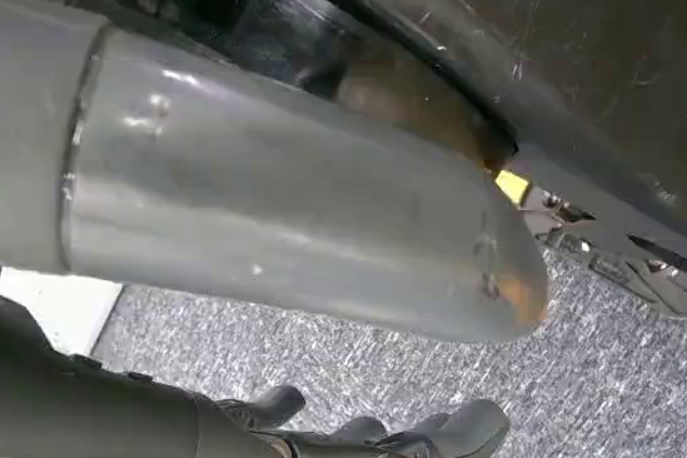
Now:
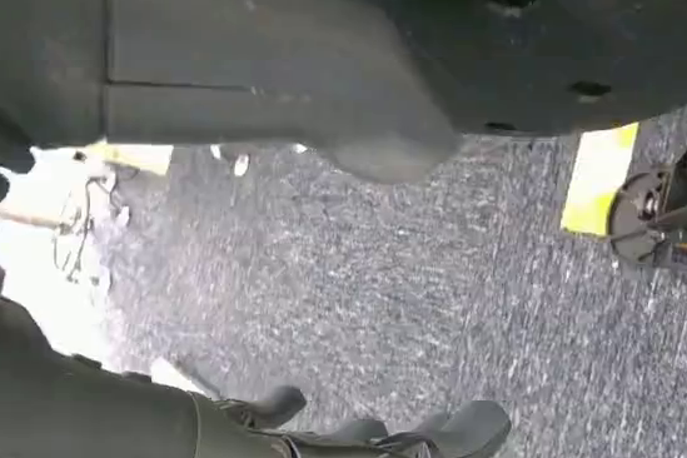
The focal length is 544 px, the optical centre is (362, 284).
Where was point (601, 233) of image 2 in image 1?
[516, 201]
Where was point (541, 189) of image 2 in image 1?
hidden
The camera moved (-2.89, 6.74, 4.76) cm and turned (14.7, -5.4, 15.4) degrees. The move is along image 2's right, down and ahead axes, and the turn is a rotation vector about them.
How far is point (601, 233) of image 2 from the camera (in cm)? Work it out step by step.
Match in image 1: (516, 201)
Lens distortion: small
With the camera's turn undone = (516, 201) rotated by (-14.7, 5.4, -15.4) degrees = (560, 294)
Parallax in y = 294 - 233 = 61 px
Pixels from centre = 294 - 284 = 10 px
Depth = (focal length × move down - pixels from centre × move ahead) / parallax = (544 × 6.74 - 10 × 4.76) / 61 = (3666.56 - 47.6) / 61 = 3618.96 / 61 = 59.3 cm
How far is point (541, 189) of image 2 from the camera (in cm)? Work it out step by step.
Match in image 1: hidden, so can't triangulate
Estimated depth ≈ 65.3 cm
